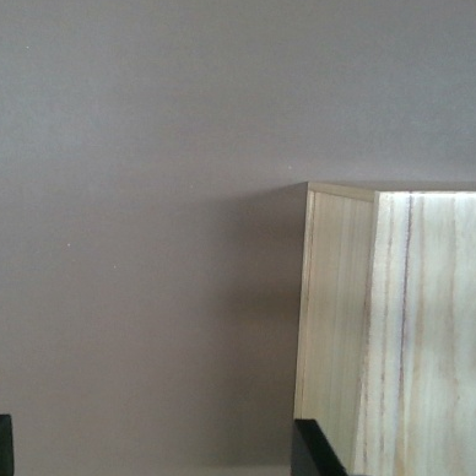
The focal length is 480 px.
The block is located 366 millimetres from the end effector's fingertips.
